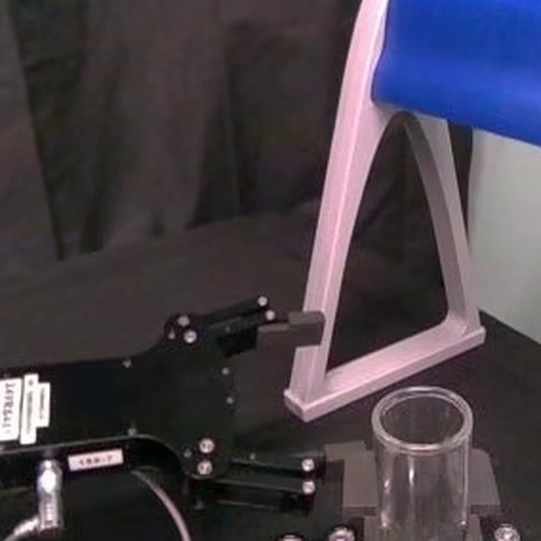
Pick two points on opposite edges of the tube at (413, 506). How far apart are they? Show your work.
Actual size: about 1.6 cm
Opposite edges: (380, 506), (467, 506)
Size in pixels = 467 - 380 = 87 px
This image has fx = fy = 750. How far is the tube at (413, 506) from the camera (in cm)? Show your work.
Depth = focal length * actual size / size in pixels = 750 * 1.6 / 87 = 13.8 cm
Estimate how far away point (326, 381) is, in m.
0.52
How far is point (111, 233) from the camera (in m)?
0.76
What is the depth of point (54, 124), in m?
0.69
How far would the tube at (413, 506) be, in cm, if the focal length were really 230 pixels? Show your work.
Depth = focal length * actual size / size in pixels = 230 * 1.6 / 87 = 4.2 cm
